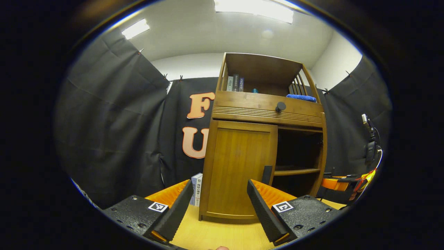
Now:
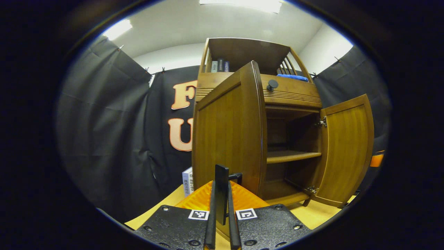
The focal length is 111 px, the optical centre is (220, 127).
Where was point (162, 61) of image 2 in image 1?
[180, 68]
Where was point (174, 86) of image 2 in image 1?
[190, 96]
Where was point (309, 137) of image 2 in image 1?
[312, 154]
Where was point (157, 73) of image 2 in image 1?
[175, 81]
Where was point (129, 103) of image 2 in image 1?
[146, 108]
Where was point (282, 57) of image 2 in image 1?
[295, 74]
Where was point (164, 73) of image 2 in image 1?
[182, 82]
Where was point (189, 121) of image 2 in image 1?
[202, 130]
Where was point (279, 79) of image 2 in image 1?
[288, 101]
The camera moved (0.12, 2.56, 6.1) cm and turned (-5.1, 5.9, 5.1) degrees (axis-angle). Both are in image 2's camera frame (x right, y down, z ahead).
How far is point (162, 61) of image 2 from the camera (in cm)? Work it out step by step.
Match in image 1: (180, 68)
Lens distortion: too large to triangulate
Estimated depth ≈ 145.7 cm
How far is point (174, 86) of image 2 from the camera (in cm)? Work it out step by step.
Match in image 1: (190, 96)
Lens distortion: too large to triangulate
Estimated depth ≈ 98.6 cm
